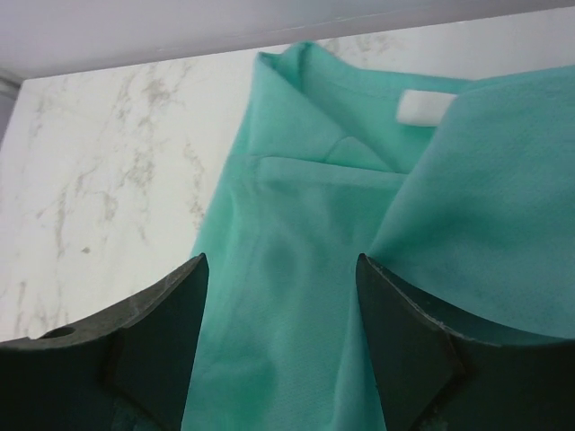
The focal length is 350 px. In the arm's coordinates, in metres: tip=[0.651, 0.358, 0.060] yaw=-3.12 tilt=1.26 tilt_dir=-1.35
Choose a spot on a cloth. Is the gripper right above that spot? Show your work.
Cloth: at (283, 269)
Going straight down, the gripper lands at: (295, 269)
Offset right in the image ≈ -0.006 m
Offset up in the image ≈ 0.001 m
Image right, in the arm's axes = (cos(yaw), sin(yaw)) = (cos(-3.12), sin(-3.12)) = (-1.000, -0.022)
Image up, in the arm's axes = (-sin(yaw), cos(yaw)) = (0.022, -1.000)
Move = offset right × image right + offset up × image up = -0.006 × (-1.000, -0.022) + 0.001 × (0.022, -1.000) = (0.006, -0.001) m
New position = tip + move = (0.651, 0.358) + (0.006, -0.001) = (0.657, 0.357) m
Distance to move = √(0.006² + (-0.001)²) = 0.006 m
Lined up (within 0.02 m)? 0.006 < 0.02, so yes
